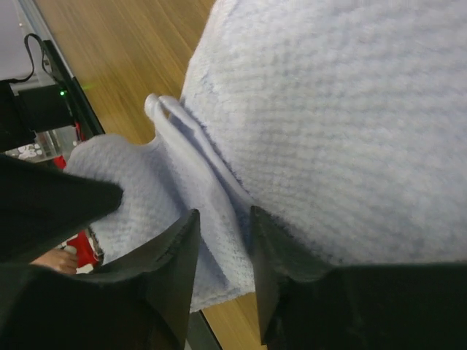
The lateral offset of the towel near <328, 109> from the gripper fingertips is 0.037 m to the right.
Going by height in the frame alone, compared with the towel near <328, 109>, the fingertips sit lower.
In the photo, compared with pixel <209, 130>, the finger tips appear lower.
